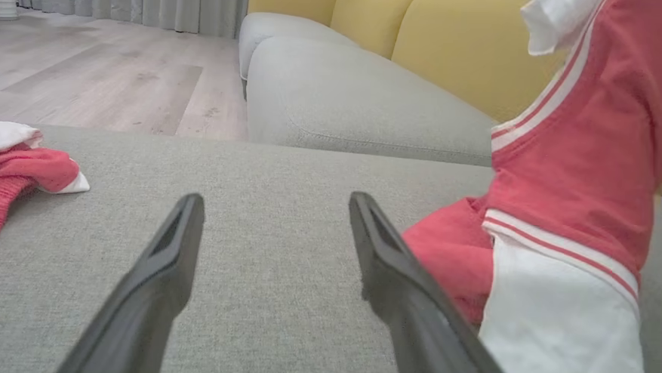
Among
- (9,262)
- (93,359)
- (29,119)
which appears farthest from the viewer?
(29,119)

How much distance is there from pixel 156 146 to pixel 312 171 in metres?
0.167

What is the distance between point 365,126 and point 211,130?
34.29 inches

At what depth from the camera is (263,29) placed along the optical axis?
1755 millimetres

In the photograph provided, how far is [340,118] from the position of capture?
68.9 cm

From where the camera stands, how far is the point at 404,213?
34.3 cm

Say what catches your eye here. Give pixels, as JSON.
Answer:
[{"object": "hanging garment", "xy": [591, 137]}]

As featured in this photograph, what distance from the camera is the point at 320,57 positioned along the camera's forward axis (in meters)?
1.117

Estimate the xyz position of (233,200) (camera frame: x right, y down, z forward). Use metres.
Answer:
(-0.081, 0.012, 0.301)

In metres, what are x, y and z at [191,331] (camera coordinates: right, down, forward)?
(-0.074, 0.077, 0.189)

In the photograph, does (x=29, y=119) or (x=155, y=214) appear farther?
(x=29, y=119)

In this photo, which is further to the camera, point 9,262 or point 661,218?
point 661,218

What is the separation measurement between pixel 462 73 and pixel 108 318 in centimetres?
125.5

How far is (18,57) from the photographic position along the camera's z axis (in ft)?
5.384

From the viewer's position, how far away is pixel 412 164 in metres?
0.474

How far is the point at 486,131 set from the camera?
81.1cm

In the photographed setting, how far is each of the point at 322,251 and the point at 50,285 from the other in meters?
0.173

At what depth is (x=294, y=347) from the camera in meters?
0.199
